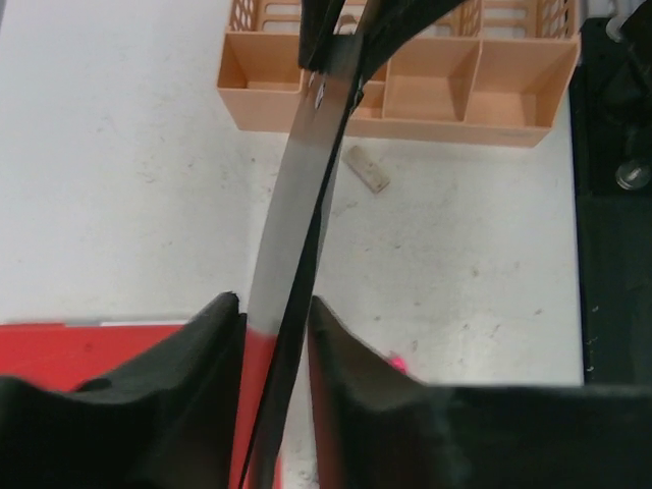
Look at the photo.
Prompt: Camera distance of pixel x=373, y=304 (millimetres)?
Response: It's 459 mm away.

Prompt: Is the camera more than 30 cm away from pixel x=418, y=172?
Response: yes

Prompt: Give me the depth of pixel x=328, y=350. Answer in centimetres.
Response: Roughly 9.4 cm.

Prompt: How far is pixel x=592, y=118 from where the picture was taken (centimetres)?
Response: Maybe 48.0 cm.

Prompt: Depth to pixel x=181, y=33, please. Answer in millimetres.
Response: Maybe 533 mm.

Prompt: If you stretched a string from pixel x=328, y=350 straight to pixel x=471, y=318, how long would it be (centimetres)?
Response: The distance is about 39.0 cm.

